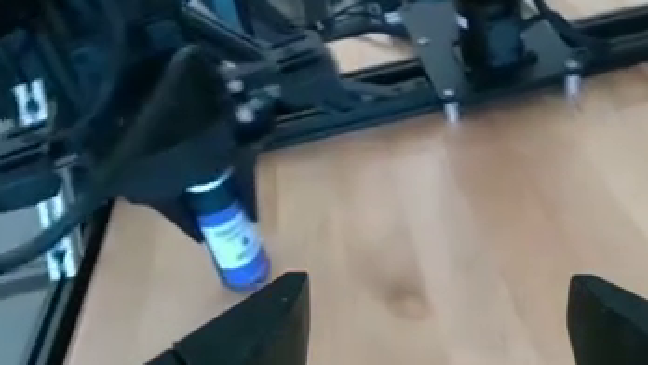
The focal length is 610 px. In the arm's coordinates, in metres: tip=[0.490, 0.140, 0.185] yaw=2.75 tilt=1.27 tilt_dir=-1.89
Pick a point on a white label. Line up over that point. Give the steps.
White label: at (231, 239)
Where the gripper would land: below the picture
Gap right in the picture: about -0.142 m
Gap up in the picture: about 0.204 m
Picture right, in the arm's axes = (cos(yaw), sin(yaw)) = (cos(2.75), sin(2.75)) = (-0.924, 0.382)
Picture up, in the arm's axes = (-sin(yaw), cos(yaw)) = (-0.382, -0.924)
Move = gap right * picture right + gap up * picture up = -0.142 * (-0.924, 0.382) + 0.204 * (-0.382, -0.924) = (0.053, -0.243) m
Goal = tip + move = (0.490, 0.140) + (0.053, -0.243) = (0.543, -0.103) m
Length of the move = sqrt(0.053^2 + (-0.243)^2) = 0.249 m
Already lined up (within 0.02 m)? 0.249 >= 0.02, so no
